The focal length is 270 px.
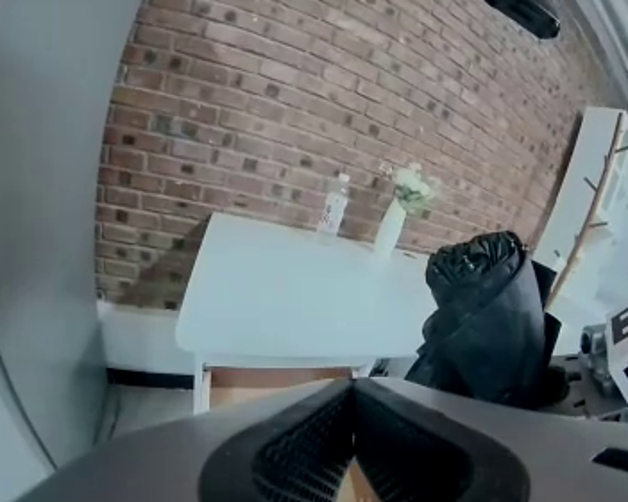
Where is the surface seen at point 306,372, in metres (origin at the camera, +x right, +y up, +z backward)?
(-0.018, -0.244, -0.517)

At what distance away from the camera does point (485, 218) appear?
118.5cm

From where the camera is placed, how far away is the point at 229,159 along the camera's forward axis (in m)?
0.776

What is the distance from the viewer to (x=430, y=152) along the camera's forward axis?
3.124 ft

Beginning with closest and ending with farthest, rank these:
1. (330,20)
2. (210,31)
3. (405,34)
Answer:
(210,31) < (330,20) < (405,34)

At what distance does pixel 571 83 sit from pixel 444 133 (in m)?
1.124

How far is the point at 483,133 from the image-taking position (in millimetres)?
984

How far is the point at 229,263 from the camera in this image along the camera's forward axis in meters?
0.546

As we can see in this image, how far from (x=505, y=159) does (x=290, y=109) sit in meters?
1.044

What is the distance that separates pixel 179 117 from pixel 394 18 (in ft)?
2.470

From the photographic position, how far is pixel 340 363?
0.472 m

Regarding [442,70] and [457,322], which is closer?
[457,322]

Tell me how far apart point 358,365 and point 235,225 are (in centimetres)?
50.5

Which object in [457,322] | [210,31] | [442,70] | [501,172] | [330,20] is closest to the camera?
[457,322]

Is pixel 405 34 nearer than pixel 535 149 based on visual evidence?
Yes

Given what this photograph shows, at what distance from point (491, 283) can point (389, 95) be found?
0.867 meters

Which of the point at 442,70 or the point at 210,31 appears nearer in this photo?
the point at 210,31

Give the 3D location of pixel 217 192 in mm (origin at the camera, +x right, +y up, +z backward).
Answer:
(-296, 179, -804)

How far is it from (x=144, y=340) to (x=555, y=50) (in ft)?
7.665

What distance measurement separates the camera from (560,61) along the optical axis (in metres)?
0.935

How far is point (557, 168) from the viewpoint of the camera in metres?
1.234

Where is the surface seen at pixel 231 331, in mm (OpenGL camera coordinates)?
(-114, -110, -360)

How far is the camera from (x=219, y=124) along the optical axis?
2.381 feet
